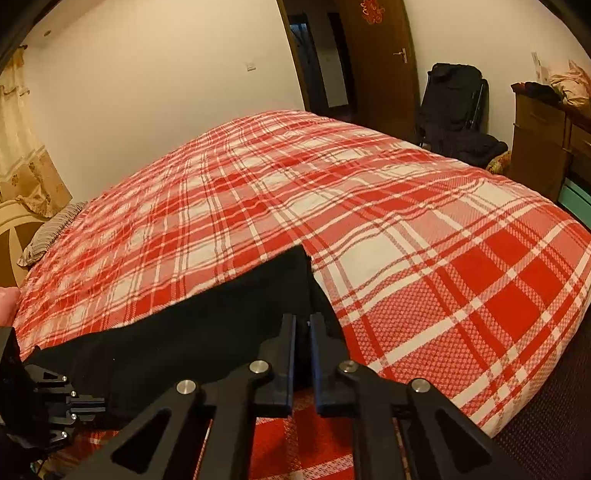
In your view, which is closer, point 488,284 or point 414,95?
point 488,284

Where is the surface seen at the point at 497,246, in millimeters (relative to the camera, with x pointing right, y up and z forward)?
(150, -1, 128)

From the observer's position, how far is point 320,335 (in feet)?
0.335

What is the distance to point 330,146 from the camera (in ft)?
1.788

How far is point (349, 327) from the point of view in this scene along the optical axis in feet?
0.449

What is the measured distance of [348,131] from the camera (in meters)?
0.638

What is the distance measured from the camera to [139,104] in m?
1.604

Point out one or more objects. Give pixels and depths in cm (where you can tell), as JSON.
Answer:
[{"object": "patterned curtain", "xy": [13, 148]}, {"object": "black folding chair", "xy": [452, 106], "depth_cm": 129.5}, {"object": "brown door", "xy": [381, 52]}]

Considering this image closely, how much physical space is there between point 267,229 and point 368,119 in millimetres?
2836

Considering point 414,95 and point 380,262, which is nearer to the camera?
point 380,262

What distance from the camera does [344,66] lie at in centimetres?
327.1

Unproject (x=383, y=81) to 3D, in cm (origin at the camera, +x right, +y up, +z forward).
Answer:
(91.5, 170.3, 195.2)

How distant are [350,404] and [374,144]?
0.549 m

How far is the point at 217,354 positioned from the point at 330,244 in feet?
0.463

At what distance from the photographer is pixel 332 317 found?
0.148 meters

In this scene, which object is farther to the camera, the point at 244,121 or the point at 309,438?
the point at 244,121

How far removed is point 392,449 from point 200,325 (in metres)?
0.185

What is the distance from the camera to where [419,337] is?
0.109 metres
